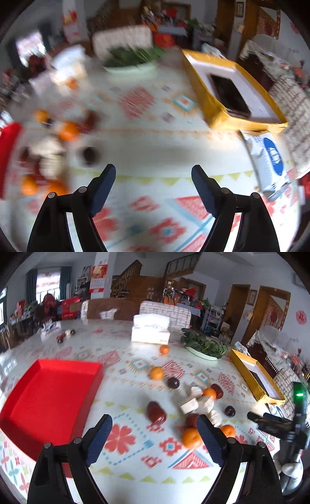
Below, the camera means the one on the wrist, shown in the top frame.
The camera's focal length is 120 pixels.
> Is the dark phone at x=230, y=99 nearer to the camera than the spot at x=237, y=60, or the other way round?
The dark phone at x=230, y=99.
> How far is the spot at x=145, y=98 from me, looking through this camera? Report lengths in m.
Approx. 0.221 m.
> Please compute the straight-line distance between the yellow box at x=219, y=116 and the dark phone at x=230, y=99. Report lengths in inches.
Approx. 4.4 in.
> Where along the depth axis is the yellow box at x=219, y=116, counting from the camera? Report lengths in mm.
Approx. 146 mm.
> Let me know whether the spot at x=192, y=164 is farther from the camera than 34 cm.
No.
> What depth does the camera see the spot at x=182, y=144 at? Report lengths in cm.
Approx. 16.2 cm.
